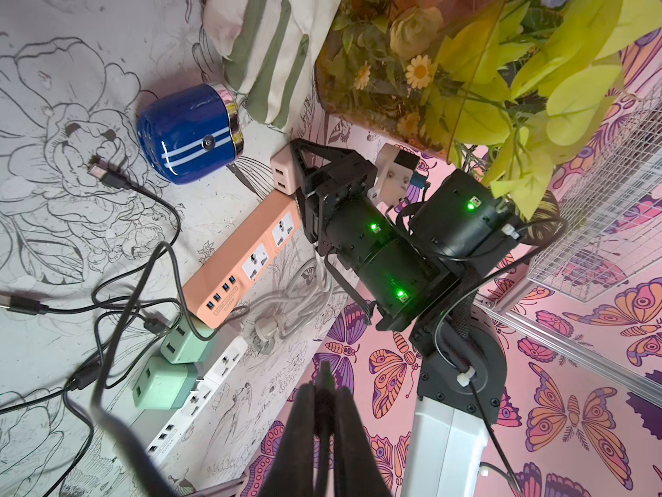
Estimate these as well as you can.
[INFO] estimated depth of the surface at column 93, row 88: 15.5 cm
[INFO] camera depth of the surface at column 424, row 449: 23.8 cm
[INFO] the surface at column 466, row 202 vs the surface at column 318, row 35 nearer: The surface at column 466, row 202
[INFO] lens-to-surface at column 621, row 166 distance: 41.7 cm
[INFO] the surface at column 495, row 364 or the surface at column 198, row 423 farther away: The surface at column 198, row 423
